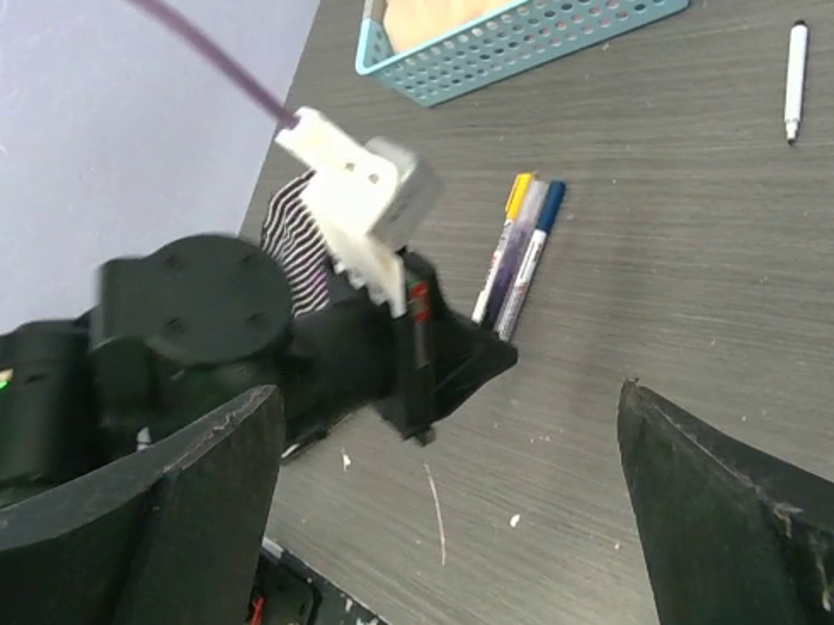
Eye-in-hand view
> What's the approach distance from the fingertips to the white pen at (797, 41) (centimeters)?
32.7 centimeters
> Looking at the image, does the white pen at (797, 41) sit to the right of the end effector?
yes
